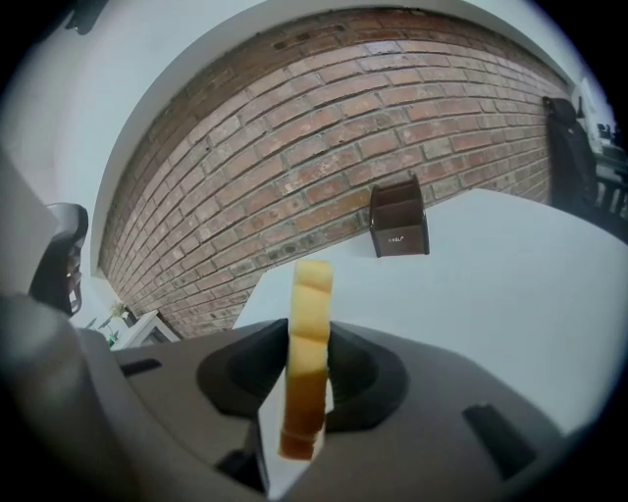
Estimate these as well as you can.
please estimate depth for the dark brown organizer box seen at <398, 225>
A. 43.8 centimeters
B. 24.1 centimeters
B.
